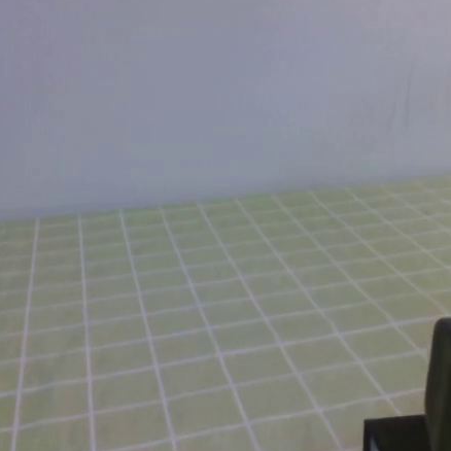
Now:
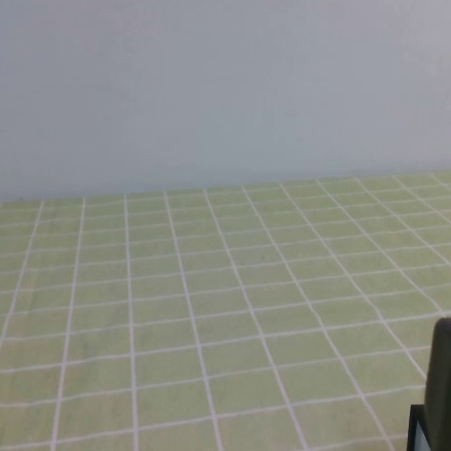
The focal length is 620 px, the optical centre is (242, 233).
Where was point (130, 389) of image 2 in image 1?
[87, 414]
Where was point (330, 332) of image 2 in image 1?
[286, 347]
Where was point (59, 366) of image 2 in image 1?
[14, 393]
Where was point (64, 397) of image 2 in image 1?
[20, 426]
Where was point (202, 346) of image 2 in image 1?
[160, 367]
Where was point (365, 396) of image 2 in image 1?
[321, 411]
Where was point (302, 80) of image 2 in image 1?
[254, 97]
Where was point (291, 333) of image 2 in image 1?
[249, 349]
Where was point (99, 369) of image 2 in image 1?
[55, 395]
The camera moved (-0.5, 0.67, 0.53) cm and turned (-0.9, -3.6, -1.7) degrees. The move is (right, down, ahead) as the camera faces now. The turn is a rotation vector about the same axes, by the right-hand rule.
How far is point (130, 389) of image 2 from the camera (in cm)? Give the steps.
In image 1: (87, 414)
Lens distortion: small
Without the rotation = (87, 414) rotated by (0.9, 3.6, 1.7) degrees = (123, 397)
Parallax in y = 397 − 389 = 8 px, too small to triangulate
Estimated depth ≈ 40.1 cm
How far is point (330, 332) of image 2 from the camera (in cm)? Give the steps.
In image 1: (286, 347)
Lens distortion: small
Without the rotation = (286, 347) rotated by (0.9, 3.6, 1.7) degrees = (322, 339)
Parallax in x = 322 − 330 = -8 px, too small to triangulate
Estimated depth ≈ 45.3 cm
